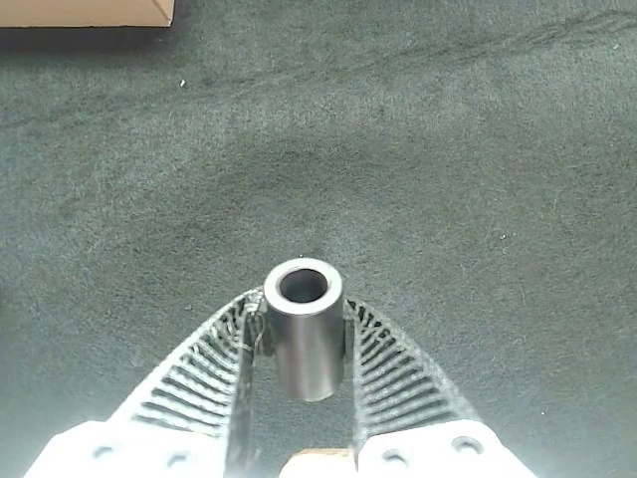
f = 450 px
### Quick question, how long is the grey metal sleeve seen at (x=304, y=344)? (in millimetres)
42 millimetres

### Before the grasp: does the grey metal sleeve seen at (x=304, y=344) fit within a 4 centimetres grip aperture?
Yes

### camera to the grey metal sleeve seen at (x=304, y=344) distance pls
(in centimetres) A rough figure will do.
12 centimetres

